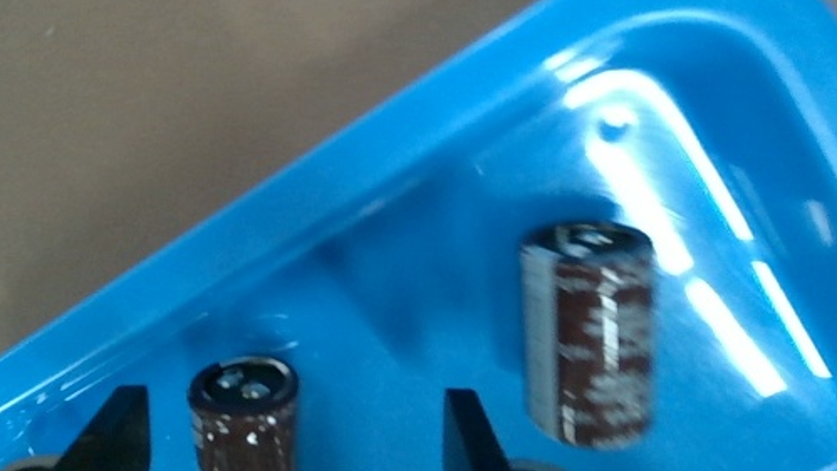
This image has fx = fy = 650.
**Question:** For alignment with the dark brown cylindrical capacitor @ (x=242, y=399), how should the TCP move across and up or down in its own frame?
**Answer:** left by 1.3 centimeters, up by 0.9 centimeters

**Question:** Identify whether the blue tray @ (x=678, y=98) is left or right of the gripper in the image.
**Answer:** right

**Question:** in gripper frame, up/down to the blue tray @ (x=678, y=98)?
**Answer:** up by 8.4 centimeters

